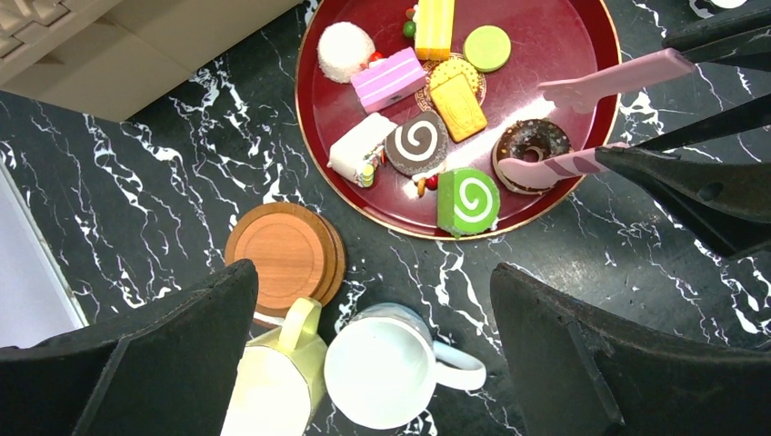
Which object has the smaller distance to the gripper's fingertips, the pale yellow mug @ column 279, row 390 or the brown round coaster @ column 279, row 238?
the pale yellow mug
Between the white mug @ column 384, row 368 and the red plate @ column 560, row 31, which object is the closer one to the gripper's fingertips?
the white mug
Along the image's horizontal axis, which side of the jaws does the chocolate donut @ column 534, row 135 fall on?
right
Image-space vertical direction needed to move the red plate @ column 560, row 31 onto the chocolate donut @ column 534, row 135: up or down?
down
